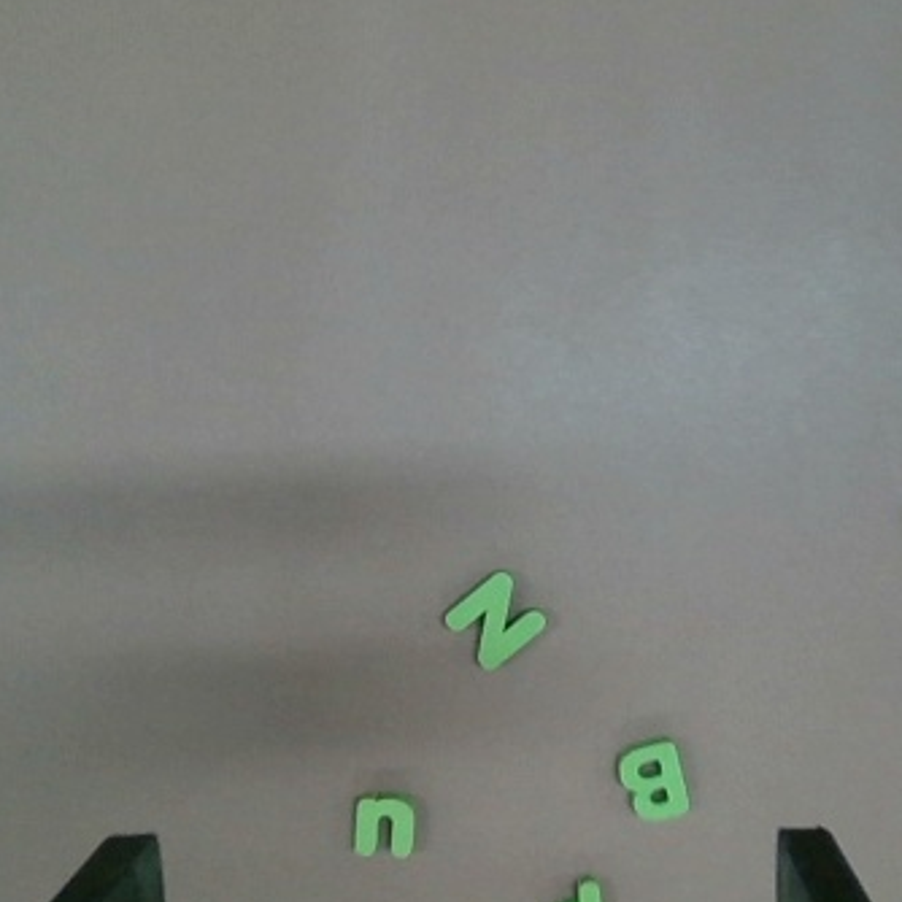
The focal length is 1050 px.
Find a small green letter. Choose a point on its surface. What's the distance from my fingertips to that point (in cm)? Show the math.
Where the fingertips would meet: at (471, 849), depth: about 16.4 cm
Small green letter: at (652, 773), depth: about 42.7 cm
Ahead = object depth - fingertip depth = 42.7 - 16.4 = 26.3 cm
Right of the fingertips: about 5.6 cm
Down from the fingertips: about 6.5 cm
Distance = sqrt(ahead^2 + right^2 + down^2) = sqrt(26.3^2 + 5.6^2 + 6.5^2) = 27.7 cm
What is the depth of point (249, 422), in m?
0.416
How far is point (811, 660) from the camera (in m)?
0.428
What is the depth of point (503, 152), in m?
0.414
